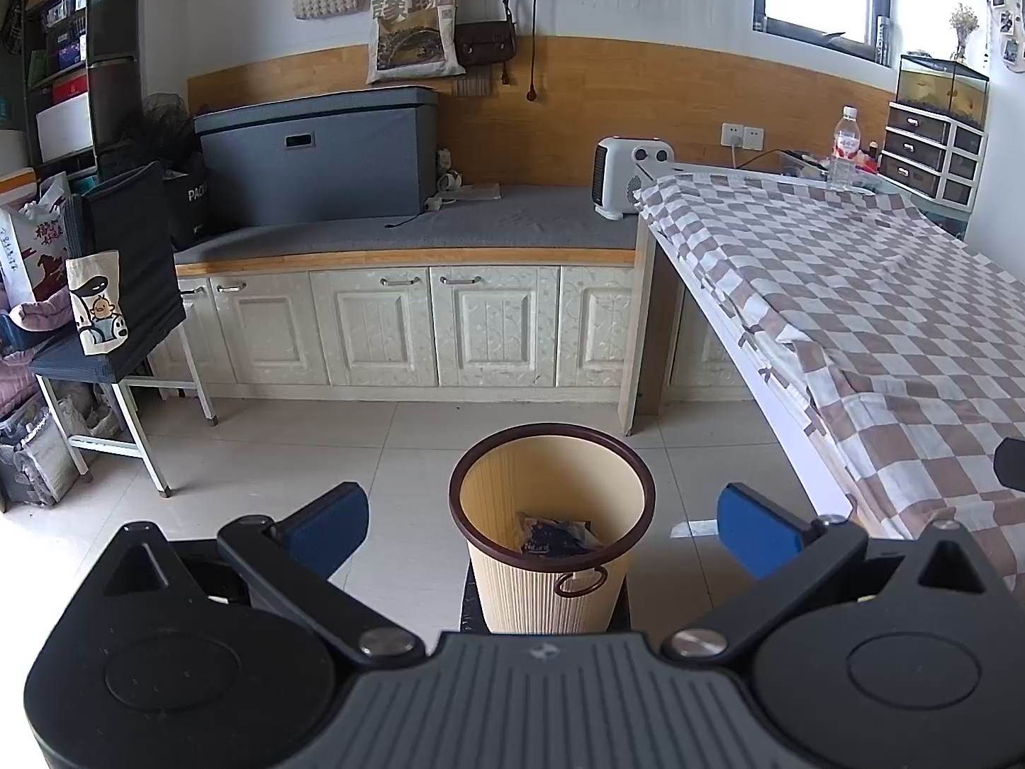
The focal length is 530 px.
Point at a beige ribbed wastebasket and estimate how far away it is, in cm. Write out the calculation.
Pixel: (551, 585)
Edges: (456, 528), (648, 528)
Span in the image = 648 - 456 = 192 px
Actual span: about 21.5 cm
Distance from the camera = focal length * actual span / span in the image = 530 * 21.5 / 192 = 59.3 cm
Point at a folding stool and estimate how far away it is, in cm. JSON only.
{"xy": [112, 358], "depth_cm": 94.4}
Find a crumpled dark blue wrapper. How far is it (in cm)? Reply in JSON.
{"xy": [555, 533], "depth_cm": 75.3}
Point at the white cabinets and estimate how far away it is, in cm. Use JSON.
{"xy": [402, 330], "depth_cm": 146.7}
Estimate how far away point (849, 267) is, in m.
0.64
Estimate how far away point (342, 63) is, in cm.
154.3
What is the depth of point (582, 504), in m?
0.76
